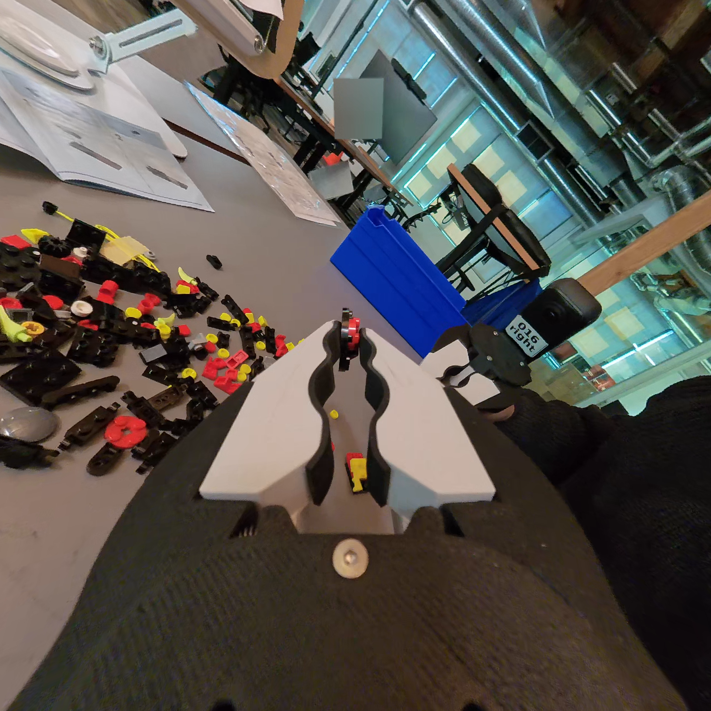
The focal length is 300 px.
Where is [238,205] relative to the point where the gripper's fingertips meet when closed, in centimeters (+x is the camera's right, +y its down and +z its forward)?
(-14.7, -17.5, 22.4)

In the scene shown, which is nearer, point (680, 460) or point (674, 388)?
point (680, 460)

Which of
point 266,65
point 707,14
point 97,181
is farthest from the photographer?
point 707,14

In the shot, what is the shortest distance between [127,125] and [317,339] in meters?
0.351

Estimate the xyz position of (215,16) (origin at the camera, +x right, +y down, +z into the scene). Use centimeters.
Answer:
(-11.4, -27.7, 24.3)

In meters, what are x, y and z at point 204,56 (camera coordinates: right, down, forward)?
(-0.990, -1.962, 1.957)

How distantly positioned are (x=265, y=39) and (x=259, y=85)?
2.491 m

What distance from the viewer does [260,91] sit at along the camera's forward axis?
86.67 inches

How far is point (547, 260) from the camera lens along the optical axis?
152.0cm

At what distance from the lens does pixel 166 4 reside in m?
3.264

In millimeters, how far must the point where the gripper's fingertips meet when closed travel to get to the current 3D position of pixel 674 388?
400

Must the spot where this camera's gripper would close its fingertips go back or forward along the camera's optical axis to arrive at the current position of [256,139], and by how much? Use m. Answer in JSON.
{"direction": "forward", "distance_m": 0.467}

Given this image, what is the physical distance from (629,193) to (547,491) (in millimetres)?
5787

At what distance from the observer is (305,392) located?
9.1 cm

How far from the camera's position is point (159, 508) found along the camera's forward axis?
0.061 m

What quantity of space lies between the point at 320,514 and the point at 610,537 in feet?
0.798

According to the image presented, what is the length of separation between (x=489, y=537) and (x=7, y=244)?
24.4cm

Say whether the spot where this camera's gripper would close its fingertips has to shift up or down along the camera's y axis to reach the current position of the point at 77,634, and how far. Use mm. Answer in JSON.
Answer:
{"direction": "down", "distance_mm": 56}

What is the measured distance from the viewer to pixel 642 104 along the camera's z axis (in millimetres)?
3146

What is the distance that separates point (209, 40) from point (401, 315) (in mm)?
2574

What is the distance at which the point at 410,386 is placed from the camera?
9.4 centimetres

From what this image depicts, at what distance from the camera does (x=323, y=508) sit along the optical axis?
200 millimetres

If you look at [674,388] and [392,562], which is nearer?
[392,562]

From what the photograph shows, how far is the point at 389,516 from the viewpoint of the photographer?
24.0 centimetres

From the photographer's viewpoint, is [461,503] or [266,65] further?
[266,65]

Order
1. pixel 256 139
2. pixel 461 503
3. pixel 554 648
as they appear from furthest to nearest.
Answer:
pixel 256 139 > pixel 461 503 > pixel 554 648

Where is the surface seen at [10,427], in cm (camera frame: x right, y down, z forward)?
(-13.4, 2.8, 11.6)
